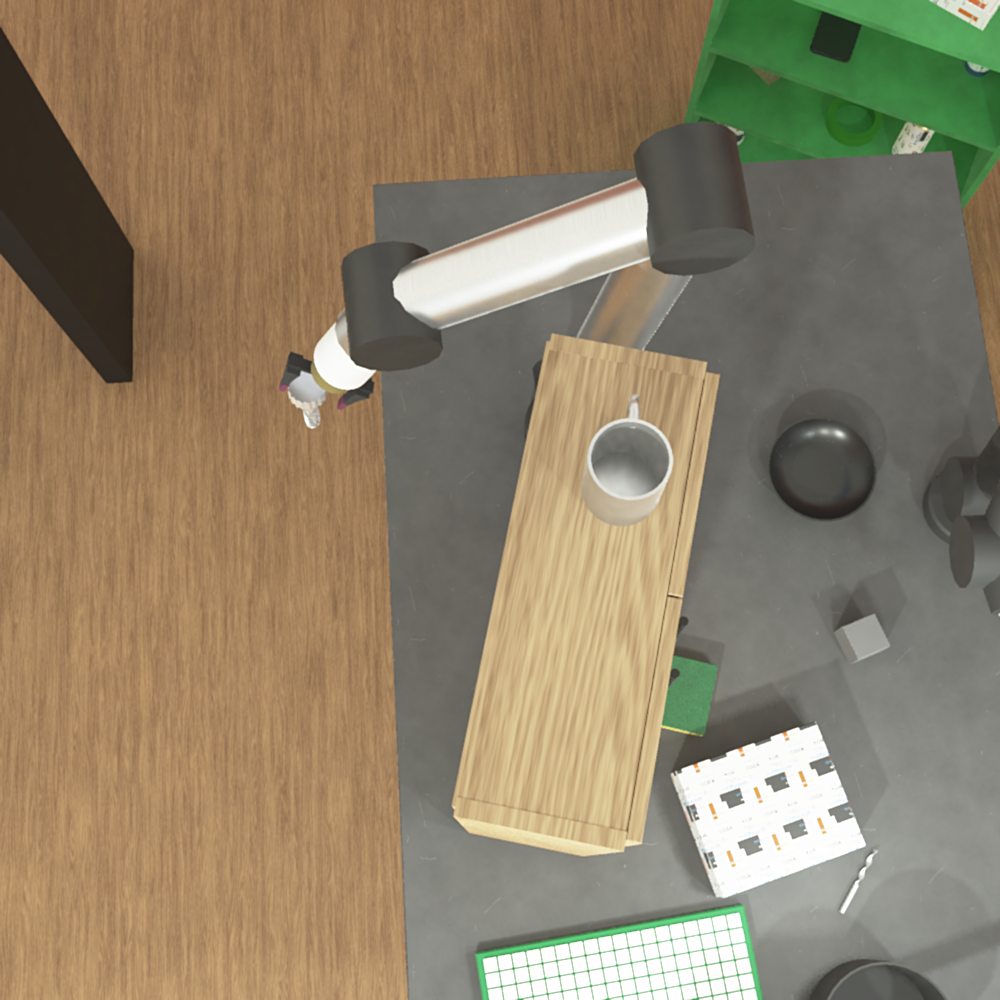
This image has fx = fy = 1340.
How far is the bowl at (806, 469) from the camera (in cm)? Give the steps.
True span: about 15.4 cm
Opposite edges: (767, 469), (876, 469)
Span in pixels = 876 - 767 = 109 px
Depth = focal length * true span / span in pixels = 1340 * 15.4 / 109 = 189.3 cm
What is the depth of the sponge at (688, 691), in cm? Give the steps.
True span: about 9.8 cm
Opposite edges: (681, 731), (695, 660)
Span in pixels = sqrt((695 - 681)^2 + (731 - 660)^2) = 72 px
Depth = focal length * true span / span in pixels = 1340 * 9.8 / 72 = 182.4 cm
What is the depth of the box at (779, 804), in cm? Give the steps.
True span: about 20.4 cm
Opposite edges: (694, 836), (840, 783)
Span in pixels = sqrt((840 - 694)^2 + (836 - 783)^2) = 155 px
Depth = focal length * true span / span in pixels = 1340 * 20.4 / 155 = 176.4 cm
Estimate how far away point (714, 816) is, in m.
1.742
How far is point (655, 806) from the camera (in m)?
1.809
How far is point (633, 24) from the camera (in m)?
3.127
